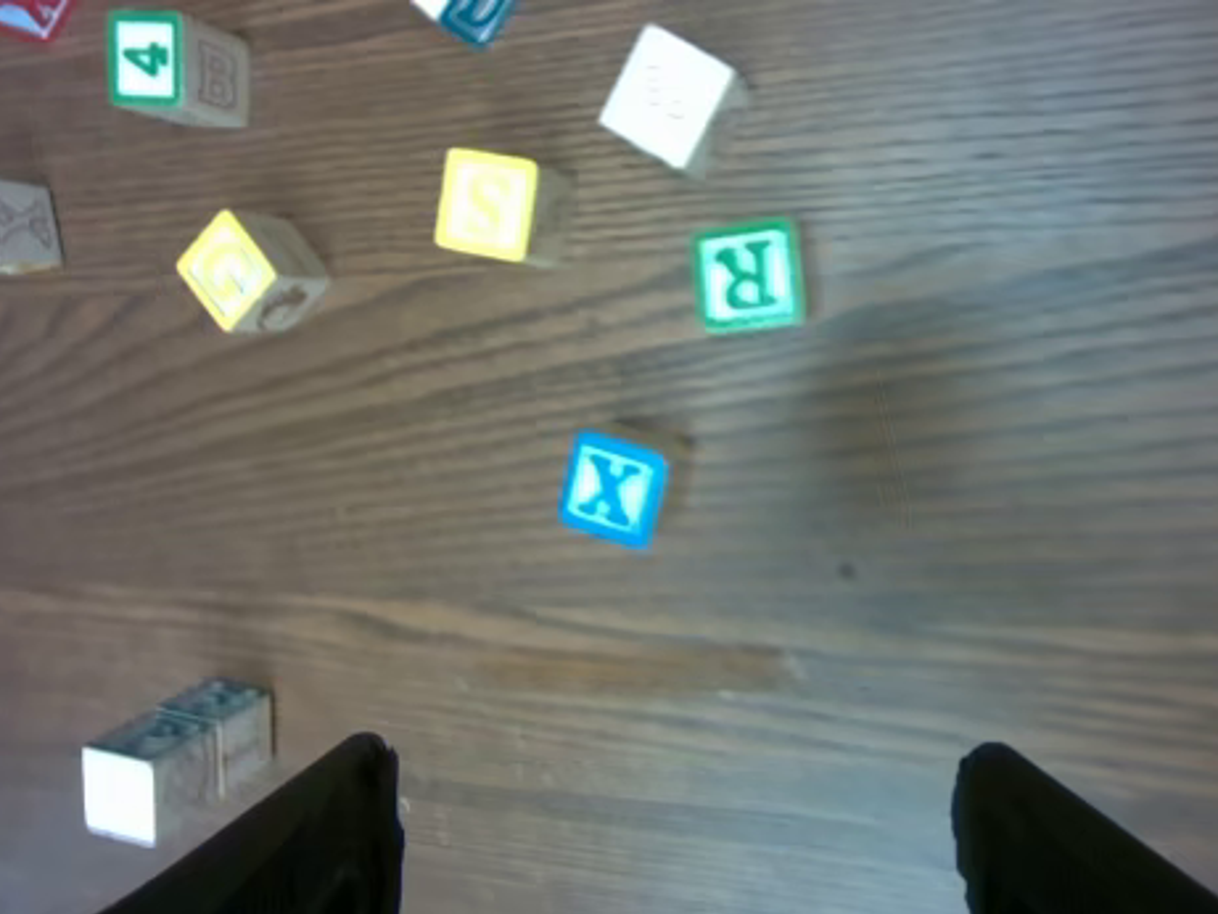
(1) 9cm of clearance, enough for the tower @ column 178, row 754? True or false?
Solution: true
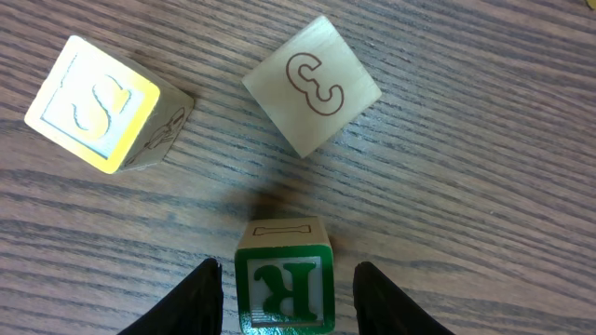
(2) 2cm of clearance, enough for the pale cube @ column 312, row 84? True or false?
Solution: false
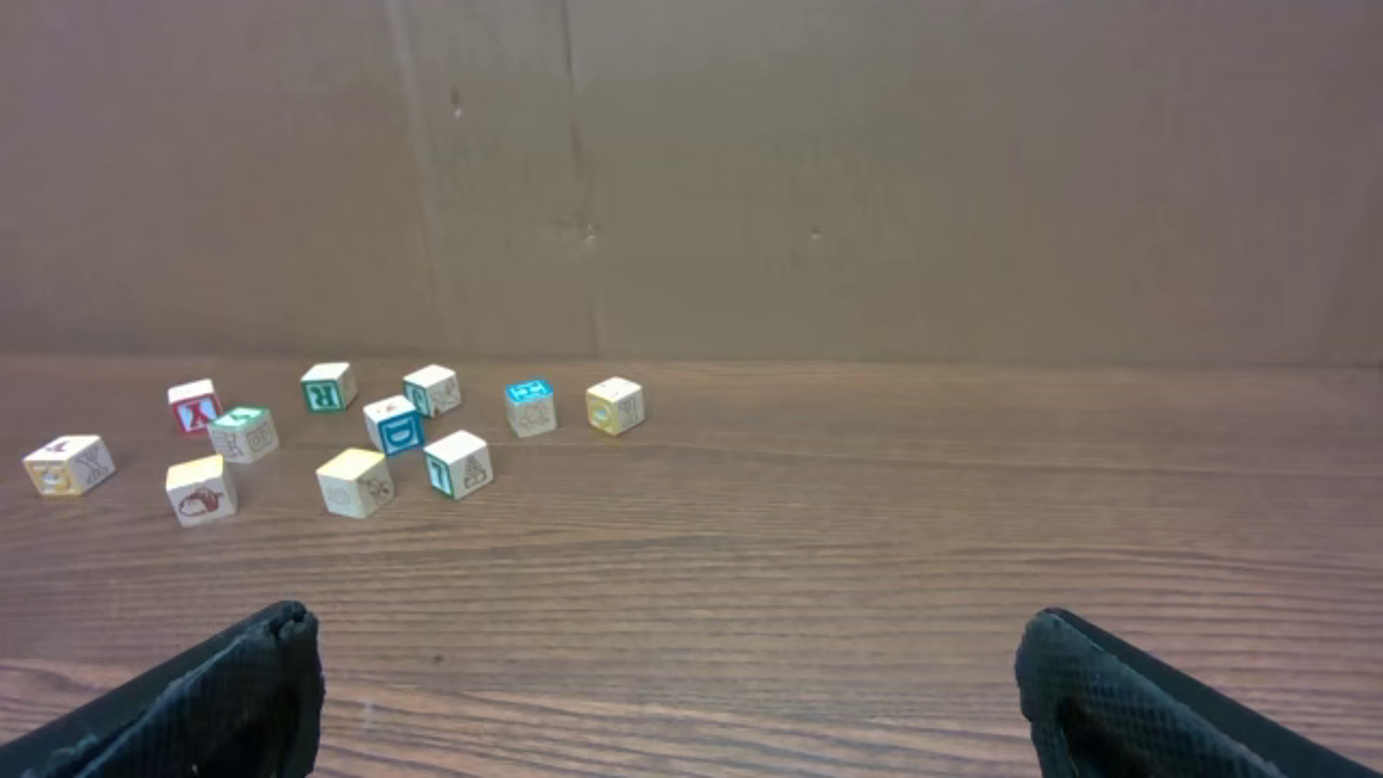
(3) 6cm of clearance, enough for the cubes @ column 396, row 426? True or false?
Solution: true
